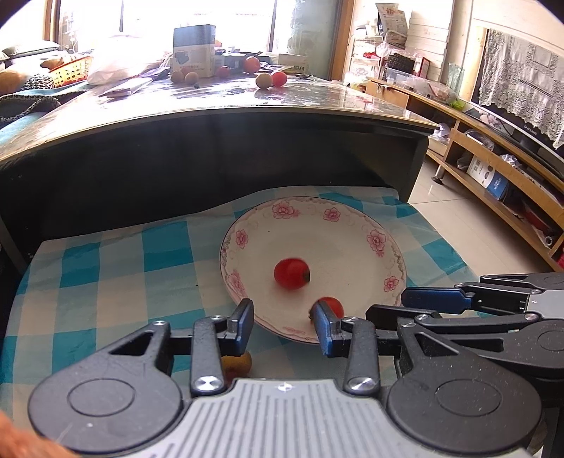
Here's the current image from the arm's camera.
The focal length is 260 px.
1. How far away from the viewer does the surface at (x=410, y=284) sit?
272 millimeters
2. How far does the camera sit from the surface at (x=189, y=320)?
221 millimeters
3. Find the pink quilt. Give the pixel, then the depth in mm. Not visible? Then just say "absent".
absent
